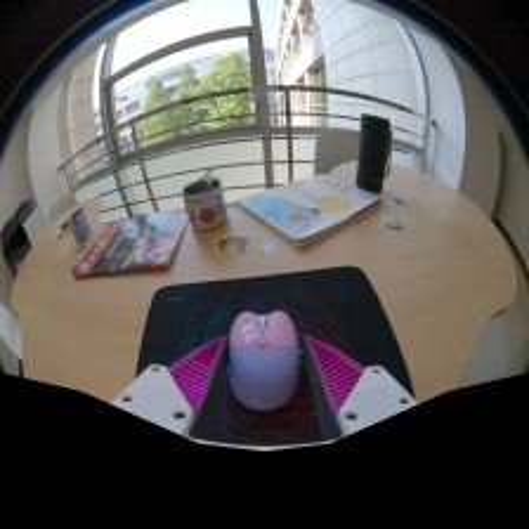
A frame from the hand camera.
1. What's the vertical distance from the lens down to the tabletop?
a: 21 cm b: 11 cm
a
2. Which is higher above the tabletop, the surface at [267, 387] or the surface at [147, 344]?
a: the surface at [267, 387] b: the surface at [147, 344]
a
